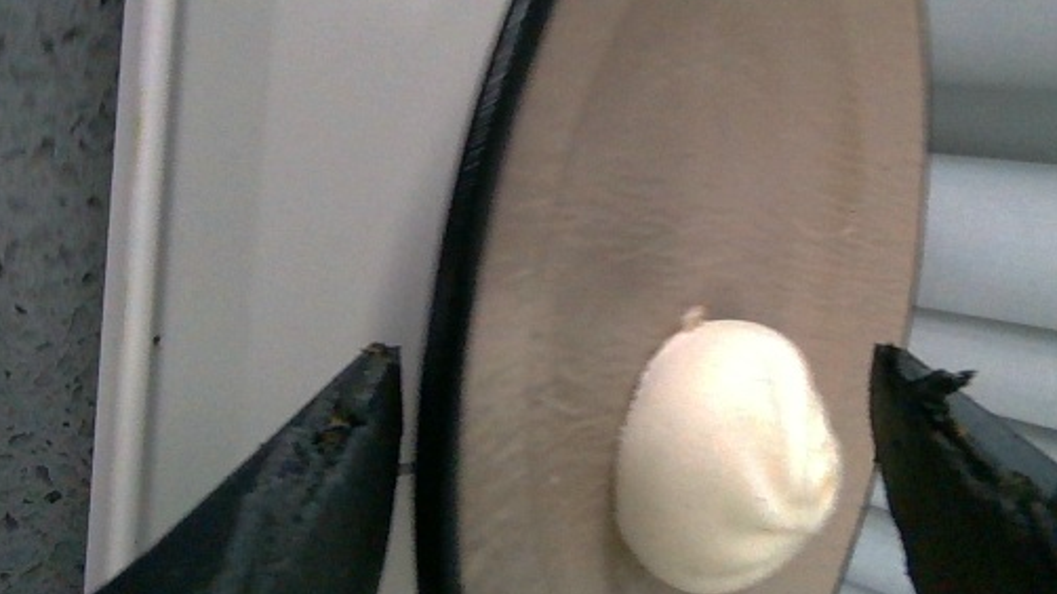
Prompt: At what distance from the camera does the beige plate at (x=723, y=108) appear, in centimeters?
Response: 19.3 cm

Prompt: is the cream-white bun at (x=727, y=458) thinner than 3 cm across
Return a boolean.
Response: false

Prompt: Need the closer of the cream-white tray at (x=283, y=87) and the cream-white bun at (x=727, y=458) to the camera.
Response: the cream-white tray

